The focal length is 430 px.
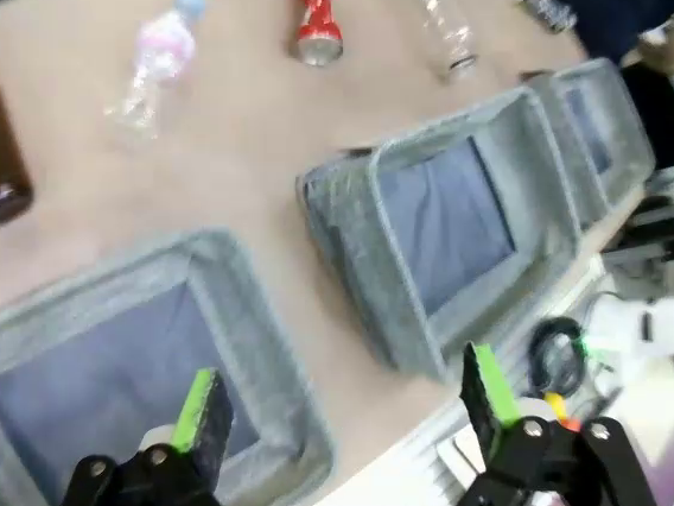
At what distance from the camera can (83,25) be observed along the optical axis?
13.31 inches

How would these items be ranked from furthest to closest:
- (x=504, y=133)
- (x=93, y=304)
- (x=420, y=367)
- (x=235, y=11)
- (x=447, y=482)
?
(x=447, y=482)
(x=504, y=133)
(x=235, y=11)
(x=420, y=367)
(x=93, y=304)

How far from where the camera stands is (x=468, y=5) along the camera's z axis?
0.603 m

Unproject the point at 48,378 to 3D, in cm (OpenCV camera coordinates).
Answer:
(-23.6, 10.3, 28.7)

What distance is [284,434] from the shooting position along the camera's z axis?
0.360 m

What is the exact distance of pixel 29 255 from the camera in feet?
0.978

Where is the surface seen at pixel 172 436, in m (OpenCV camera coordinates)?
(-0.045, 0.051, 0.105)

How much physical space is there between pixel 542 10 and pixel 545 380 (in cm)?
69.2

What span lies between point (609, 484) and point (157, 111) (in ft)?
1.363

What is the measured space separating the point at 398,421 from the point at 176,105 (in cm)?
39.1

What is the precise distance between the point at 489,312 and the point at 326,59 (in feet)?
1.110

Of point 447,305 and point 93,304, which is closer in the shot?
point 93,304

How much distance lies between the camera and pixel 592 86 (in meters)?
0.690

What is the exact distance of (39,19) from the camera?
0.316 m

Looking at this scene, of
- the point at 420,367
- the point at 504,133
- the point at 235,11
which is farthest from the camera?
the point at 504,133

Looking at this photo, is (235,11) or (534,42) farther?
(534,42)

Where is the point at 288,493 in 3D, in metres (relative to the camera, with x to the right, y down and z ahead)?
(-0.038, 0.195, 0.312)

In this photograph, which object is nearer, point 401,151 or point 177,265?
point 177,265

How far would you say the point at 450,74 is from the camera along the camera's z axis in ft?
1.787

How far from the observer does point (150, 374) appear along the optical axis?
12.95 inches

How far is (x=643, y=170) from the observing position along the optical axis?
653 mm

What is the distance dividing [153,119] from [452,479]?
0.656 m

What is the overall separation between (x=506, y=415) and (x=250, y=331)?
28.5 centimetres
